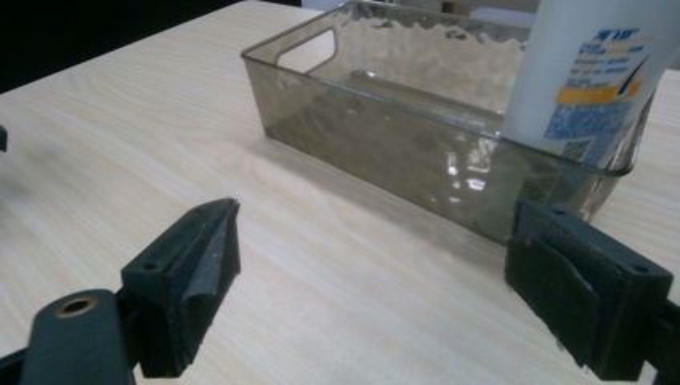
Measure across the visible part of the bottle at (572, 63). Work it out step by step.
Physical size ≈ 6.0 cm
Edge pixels: (526, 49), (655, 89)
Size in pixels = √((655 − 526)² + (89 − 49)²) = 135 px
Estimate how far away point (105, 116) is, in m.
0.374
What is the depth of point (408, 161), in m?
0.224
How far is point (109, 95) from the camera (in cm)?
41.0
